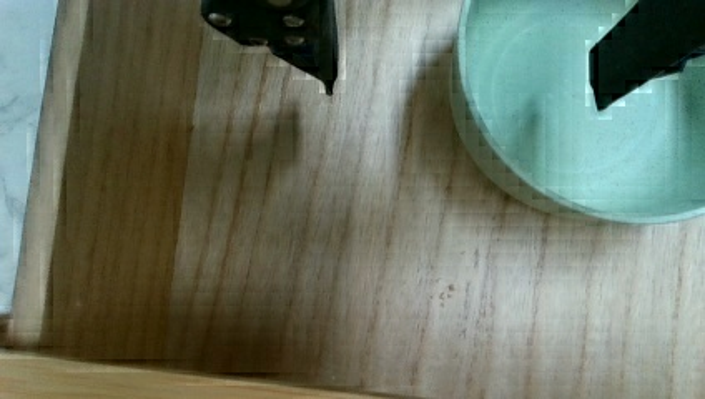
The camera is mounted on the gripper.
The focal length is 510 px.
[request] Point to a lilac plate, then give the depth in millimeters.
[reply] I can't tell, because I don't see any lilac plate.
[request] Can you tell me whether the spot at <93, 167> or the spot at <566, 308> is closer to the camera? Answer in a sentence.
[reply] Pretty sure it's the spot at <93, 167>.
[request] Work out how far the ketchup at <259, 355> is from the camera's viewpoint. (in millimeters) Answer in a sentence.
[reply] I don't see the ketchup anywhere in the frame.
